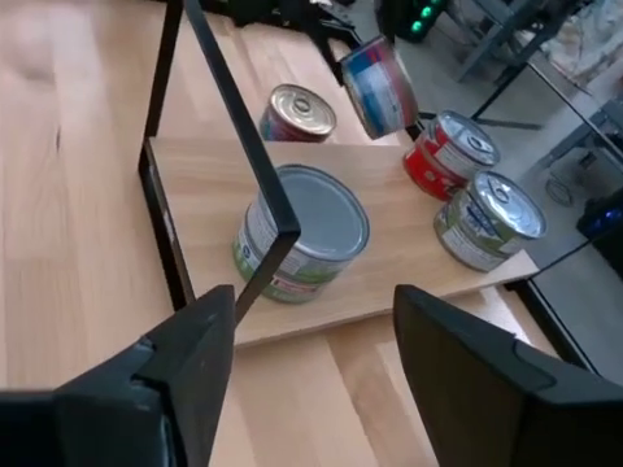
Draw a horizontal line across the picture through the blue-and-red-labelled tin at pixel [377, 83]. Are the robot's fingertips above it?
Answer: no
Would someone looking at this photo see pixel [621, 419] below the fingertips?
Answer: yes
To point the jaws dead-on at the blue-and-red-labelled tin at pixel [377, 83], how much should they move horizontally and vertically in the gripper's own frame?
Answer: right by 0.069 meters; up by 0.047 meters
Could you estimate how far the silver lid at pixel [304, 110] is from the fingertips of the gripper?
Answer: around 0.414 meters
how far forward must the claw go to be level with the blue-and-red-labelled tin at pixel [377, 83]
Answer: around 0.274 meters
